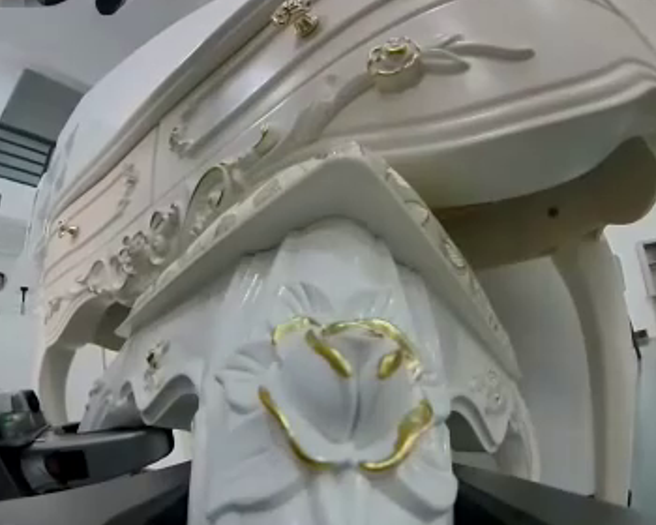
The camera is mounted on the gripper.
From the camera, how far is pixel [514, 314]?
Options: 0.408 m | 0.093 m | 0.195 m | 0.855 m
0.408 m

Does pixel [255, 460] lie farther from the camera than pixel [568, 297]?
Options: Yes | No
No

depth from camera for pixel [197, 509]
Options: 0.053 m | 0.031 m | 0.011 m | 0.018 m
0.053 m

